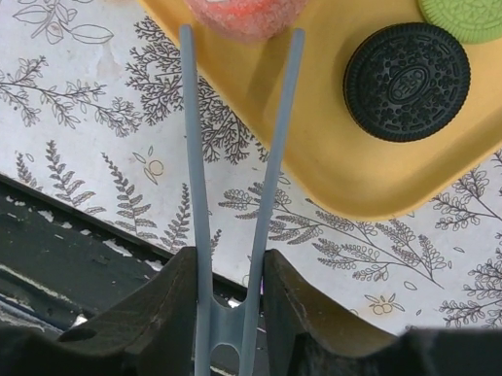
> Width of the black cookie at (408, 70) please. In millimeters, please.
46 millimeters wide.
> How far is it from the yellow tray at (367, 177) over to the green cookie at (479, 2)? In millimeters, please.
About 77 millimeters.
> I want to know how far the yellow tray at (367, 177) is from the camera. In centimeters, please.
I'd estimate 18.5 centimeters.
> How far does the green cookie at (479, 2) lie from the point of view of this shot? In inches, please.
It's 6.1 inches away.
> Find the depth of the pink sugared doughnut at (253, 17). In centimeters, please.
15.2 centimeters.
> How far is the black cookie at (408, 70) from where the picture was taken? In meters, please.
Its depth is about 0.160 meters.
